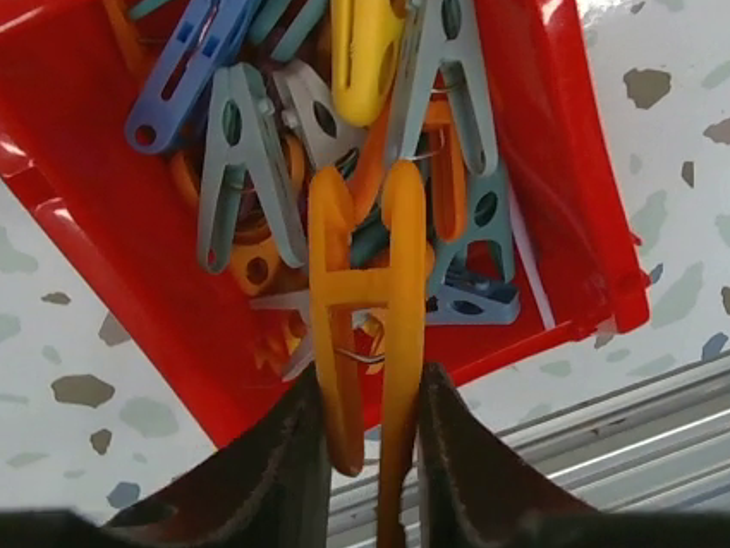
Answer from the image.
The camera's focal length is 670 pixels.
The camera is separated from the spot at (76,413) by 26.3 cm.
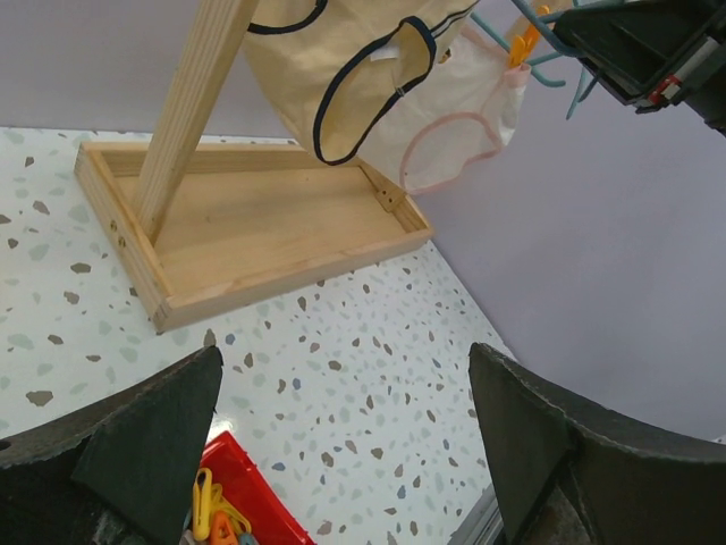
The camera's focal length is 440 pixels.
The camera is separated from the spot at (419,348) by 74.6 cm.
